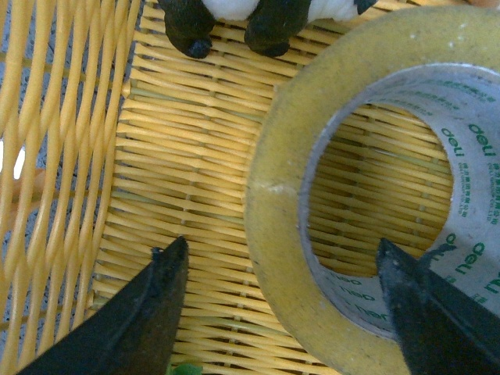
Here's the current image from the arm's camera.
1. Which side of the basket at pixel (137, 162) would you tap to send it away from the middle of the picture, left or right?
right
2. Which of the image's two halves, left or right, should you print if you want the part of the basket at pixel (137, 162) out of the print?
right
